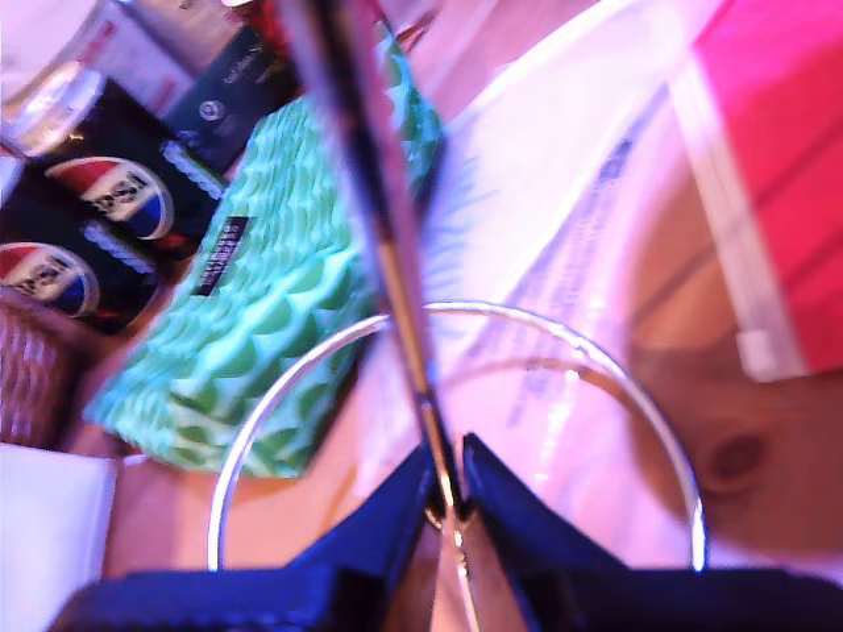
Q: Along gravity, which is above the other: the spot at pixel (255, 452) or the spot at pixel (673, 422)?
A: spot at pixel (255, 452)
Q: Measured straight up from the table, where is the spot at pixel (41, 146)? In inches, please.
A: 4.1
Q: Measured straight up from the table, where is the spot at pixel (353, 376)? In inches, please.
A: 0.0
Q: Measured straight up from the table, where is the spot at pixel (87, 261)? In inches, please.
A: 2.0
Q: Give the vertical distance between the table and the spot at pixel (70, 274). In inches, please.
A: 2.1
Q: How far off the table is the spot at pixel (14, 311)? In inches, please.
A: 2.1
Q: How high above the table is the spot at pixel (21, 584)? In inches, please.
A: 1.3
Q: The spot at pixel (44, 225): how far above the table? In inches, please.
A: 3.1
